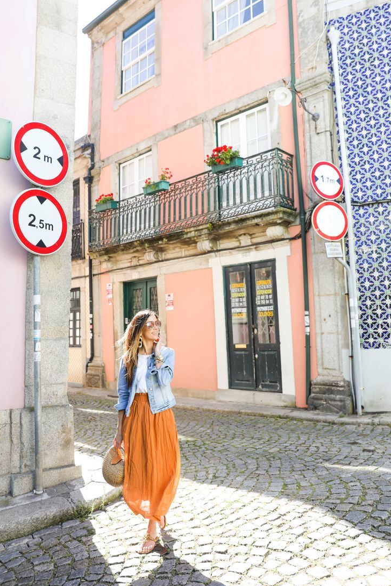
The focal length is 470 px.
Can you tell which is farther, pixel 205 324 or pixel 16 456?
pixel 205 324

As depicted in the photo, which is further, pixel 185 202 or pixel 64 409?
pixel 185 202

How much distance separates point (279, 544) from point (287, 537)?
0.43ft

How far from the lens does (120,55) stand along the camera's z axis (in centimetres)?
1348

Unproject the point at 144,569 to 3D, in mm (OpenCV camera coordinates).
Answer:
(-325, 1755, 2969)

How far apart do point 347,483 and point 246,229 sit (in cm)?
585

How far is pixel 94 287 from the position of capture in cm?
1367

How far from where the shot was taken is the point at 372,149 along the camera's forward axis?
823 centimetres

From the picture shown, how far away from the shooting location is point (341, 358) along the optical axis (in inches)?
315

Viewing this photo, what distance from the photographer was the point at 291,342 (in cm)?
880

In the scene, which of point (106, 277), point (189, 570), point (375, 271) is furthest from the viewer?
point (106, 277)

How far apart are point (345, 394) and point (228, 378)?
8.90 ft

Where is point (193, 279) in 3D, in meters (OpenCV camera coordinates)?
(-0.05, -0.32, 10.73)

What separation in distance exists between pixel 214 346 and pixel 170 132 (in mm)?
5437

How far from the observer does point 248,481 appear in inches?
180

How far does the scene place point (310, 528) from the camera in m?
3.40

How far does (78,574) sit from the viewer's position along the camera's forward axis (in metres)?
2.95

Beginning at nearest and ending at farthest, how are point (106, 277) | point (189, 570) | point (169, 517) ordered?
point (189, 570)
point (169, 517)
point (106, 277)

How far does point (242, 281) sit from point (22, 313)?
5.88 meters

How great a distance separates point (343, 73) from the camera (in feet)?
27.9

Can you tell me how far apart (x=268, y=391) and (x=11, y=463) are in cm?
579

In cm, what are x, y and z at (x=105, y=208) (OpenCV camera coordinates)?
(-241, -226, 1251)

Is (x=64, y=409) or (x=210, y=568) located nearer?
(x=210, y=568)
